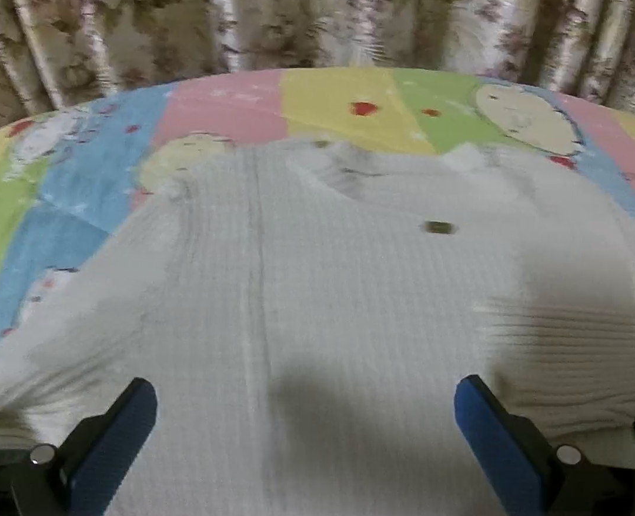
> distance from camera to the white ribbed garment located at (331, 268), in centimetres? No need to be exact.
19 cm
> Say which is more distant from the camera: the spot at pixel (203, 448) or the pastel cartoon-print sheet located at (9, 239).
the pastel cartoon-print sheet located at (9, 239)
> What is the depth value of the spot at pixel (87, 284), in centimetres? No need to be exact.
18 cm
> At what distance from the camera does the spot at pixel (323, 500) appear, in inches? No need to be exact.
5 in
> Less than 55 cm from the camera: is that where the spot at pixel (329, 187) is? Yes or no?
yes
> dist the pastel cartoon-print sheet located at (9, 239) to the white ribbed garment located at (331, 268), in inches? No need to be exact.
10 in
